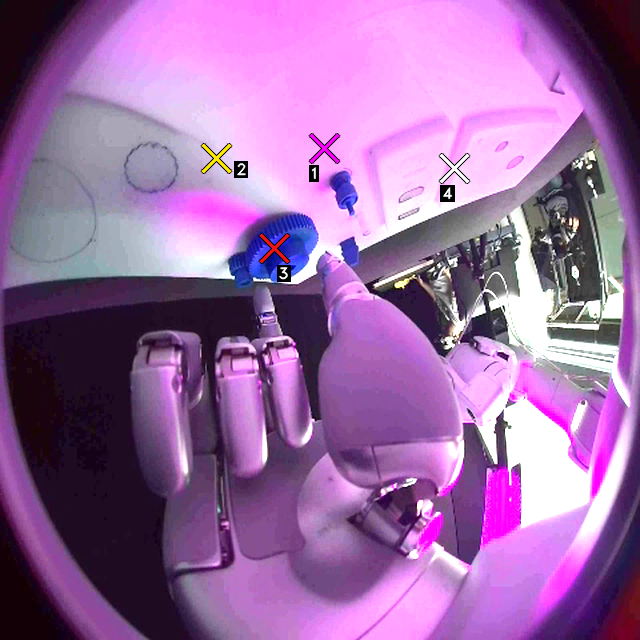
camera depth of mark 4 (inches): 3.7
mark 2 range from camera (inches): 2.3
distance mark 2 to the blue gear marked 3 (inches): 2.7
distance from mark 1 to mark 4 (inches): 4.2
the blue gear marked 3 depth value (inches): 4.8
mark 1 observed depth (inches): 2.9
